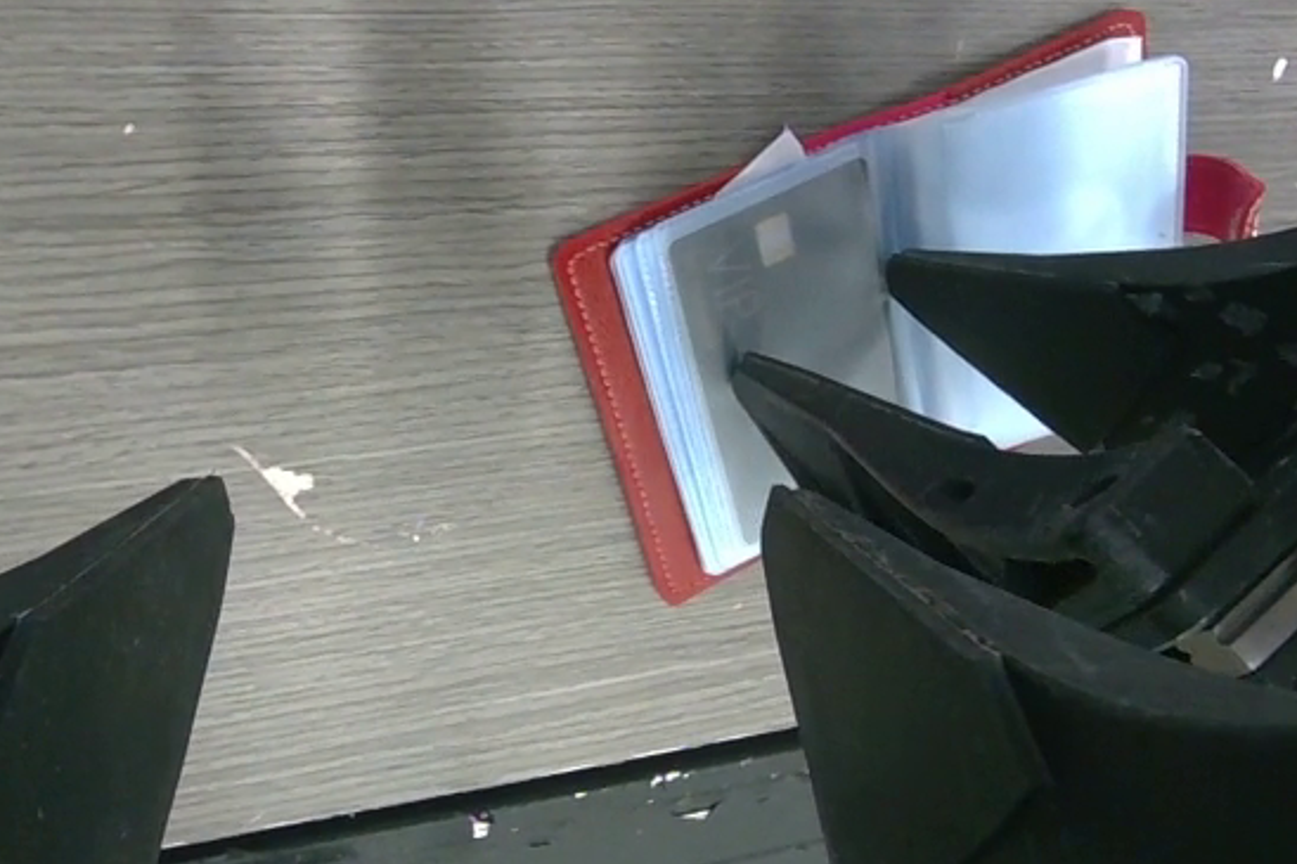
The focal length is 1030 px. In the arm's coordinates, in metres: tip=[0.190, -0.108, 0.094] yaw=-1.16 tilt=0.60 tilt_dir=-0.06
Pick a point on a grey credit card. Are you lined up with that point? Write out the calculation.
Grey credit card: at (772, 266)
Going straight down, the gripper lands at: (383, 337)
Error right in the image ≈ 0.090 m
Error up in the image ≈ 0.011 m
Image right, in the arm's axes = (cos(yaw), sin(yaw)) = (cos(-1.16), sin(-1.16)) = (0.399, -0.917)
Image up, in the arm's axes = (-sin(yaw), cos(yaw)) = (0.917, 0.399)
Move = error right × image right + error up × image up = 0.090 × (0.399, -0.917) + 0.011 × (0.917, 0.399) = (0.046, -0.078) m
Goal = tip + move = (0.190, -0.108) + (0.046, -0.078) = (0.236, -0.186) m
Distance to move = √(0.046² + (-0.078)²) = 0.091 m
Lined up (within 0.02 m)? 0.091 ≥ 0.02, so no
